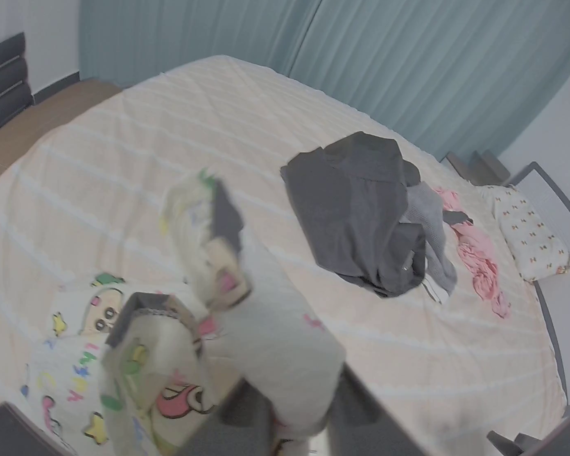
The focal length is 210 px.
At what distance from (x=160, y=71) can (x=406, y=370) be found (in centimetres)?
192.3

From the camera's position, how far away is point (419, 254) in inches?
13.21

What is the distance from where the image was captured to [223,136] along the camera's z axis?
422 millimetres

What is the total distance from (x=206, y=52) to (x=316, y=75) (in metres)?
0.70

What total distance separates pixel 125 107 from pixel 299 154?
42.7 centimetres

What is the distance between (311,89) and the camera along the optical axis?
0.91 metres

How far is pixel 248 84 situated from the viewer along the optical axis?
656 mm

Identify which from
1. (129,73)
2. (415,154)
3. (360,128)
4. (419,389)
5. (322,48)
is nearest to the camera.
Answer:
(419,389)

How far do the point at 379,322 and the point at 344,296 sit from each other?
0.227 feet

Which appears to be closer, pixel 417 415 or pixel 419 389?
pixel 417 415

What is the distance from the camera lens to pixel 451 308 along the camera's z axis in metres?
0.35

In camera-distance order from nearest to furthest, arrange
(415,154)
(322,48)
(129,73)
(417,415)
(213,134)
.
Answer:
(417,415) → (213,134) → (415,154) → (322,48) → (129,73)

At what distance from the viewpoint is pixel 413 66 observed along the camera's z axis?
3.094 feet

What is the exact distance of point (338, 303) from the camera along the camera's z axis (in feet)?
0.92

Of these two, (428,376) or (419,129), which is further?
(419,129)

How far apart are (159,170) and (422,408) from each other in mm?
546

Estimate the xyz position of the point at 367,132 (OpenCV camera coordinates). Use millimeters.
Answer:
(321, -381, 768)

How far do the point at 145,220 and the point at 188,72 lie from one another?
0.65 metres

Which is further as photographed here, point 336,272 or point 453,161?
point 453,161

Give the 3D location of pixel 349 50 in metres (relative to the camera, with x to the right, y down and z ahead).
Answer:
(0.350, -1.009, 0.962)

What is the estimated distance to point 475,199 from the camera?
90.3cm

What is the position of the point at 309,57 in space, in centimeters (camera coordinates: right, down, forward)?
(12.8, -98.3, 102.0)

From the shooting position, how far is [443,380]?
9.60 inches
